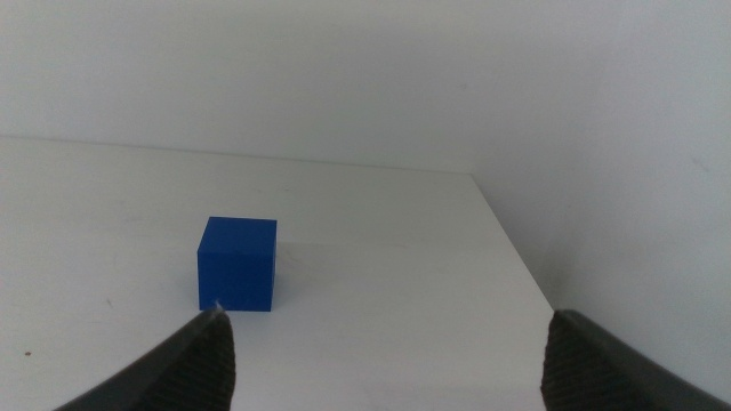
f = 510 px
the blue cube at pixel (x=238, y=265) physical width (mm) = 53
